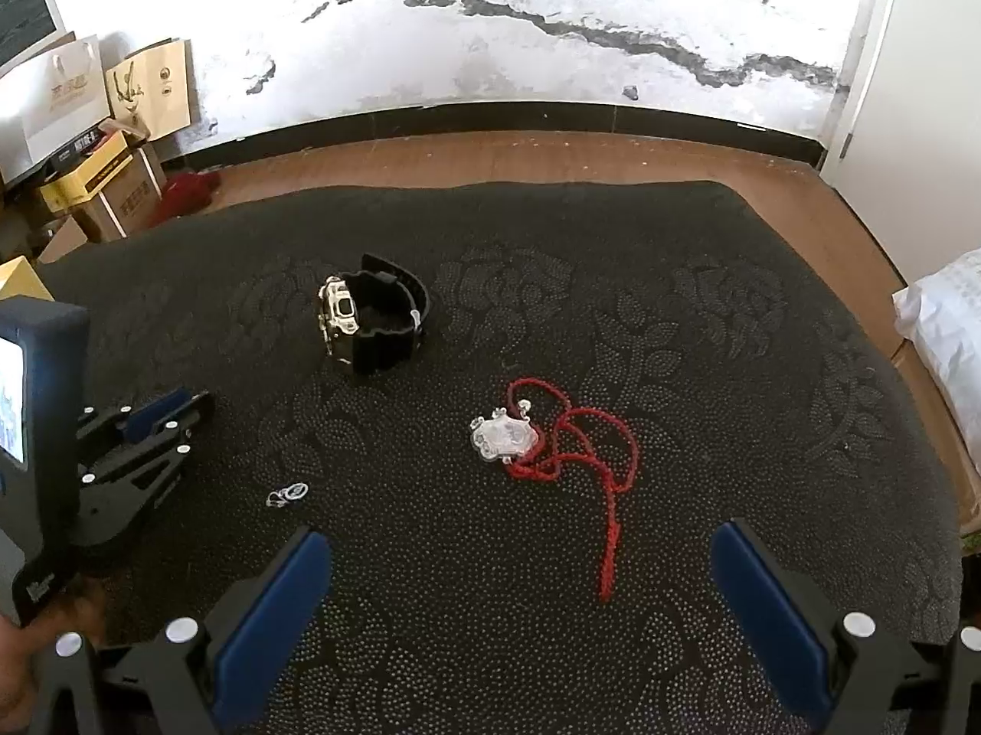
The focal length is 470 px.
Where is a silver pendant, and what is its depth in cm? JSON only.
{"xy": [501, 436], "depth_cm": 23.2}
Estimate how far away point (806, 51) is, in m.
1.032
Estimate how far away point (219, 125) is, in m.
1.210
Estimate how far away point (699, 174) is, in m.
1.256
